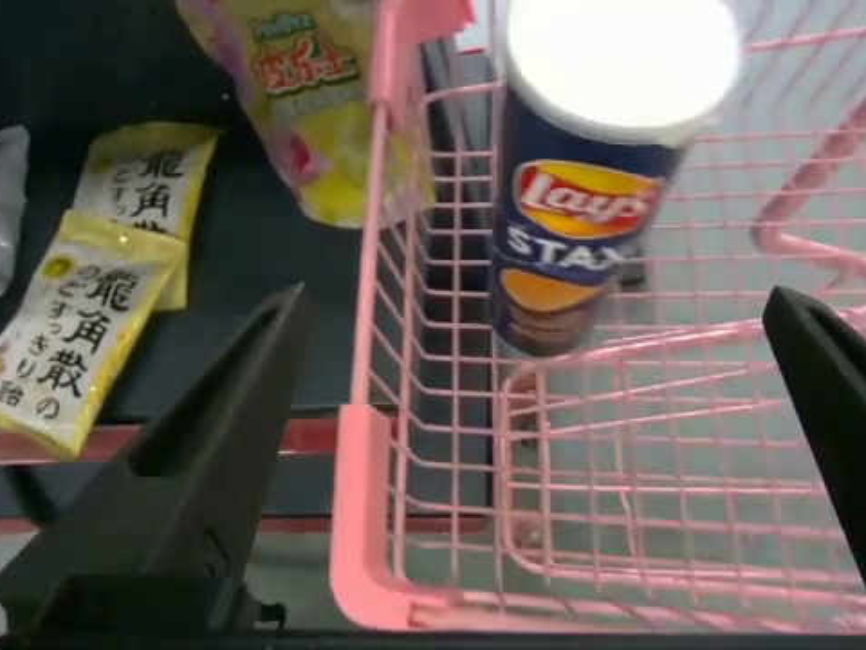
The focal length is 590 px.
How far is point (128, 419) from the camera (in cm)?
47.9
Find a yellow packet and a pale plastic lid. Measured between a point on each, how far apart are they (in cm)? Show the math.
Yellow packet: pixel (49, 369), depth ~ 47.6 cm
Pale plastic lid: pixel (623, 64), depth ~ 16.3 cm
Difference across the image ~ 40.7 cm
Depth difference = 47.6 - 16.3 = 31.3 cm
Total distance = sqrt(difference across the image**2 + depth difference**2) = sqrt(40.7**2 + 31.3**2) = 51.3 cm
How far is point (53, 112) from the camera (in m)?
0.562
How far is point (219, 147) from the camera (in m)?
0.563
